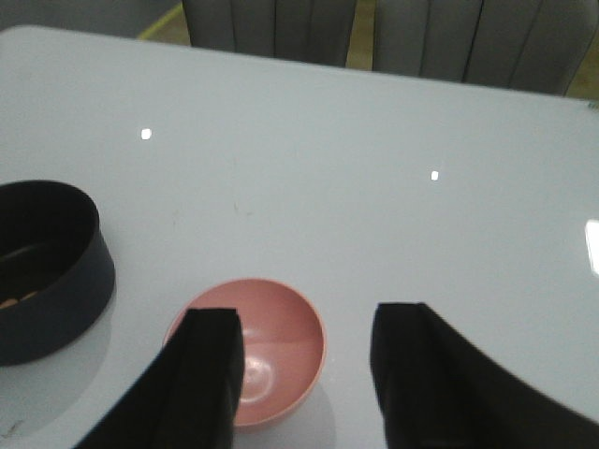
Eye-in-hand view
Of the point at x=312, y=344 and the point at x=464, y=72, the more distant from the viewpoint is the point at x=464, y=72.
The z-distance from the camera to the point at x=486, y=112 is 73.5 centimeters.
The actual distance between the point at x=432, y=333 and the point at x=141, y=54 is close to 91.5 centimeters.
